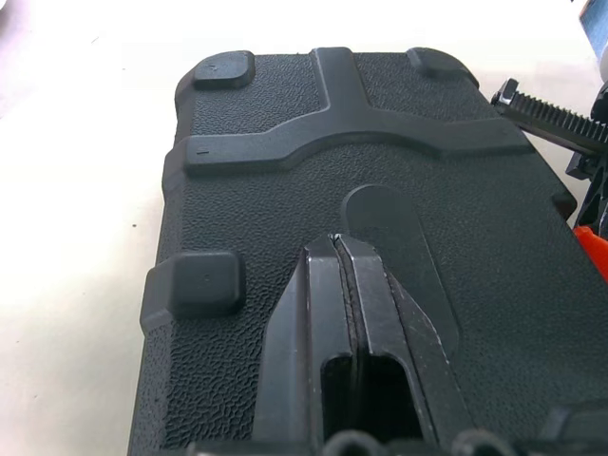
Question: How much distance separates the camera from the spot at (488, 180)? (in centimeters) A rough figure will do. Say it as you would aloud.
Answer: twelve centimetres

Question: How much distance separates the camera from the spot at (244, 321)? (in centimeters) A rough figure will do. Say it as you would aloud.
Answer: nine centimetres

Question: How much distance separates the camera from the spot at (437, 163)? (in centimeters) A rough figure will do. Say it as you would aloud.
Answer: twelve centimetres

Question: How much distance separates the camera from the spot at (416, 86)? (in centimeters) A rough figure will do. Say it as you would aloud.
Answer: fourteen centimetres

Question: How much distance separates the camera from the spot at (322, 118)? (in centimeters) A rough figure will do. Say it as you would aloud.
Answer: twelve centimetres

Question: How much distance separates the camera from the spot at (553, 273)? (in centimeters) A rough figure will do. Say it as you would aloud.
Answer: ten centimetres

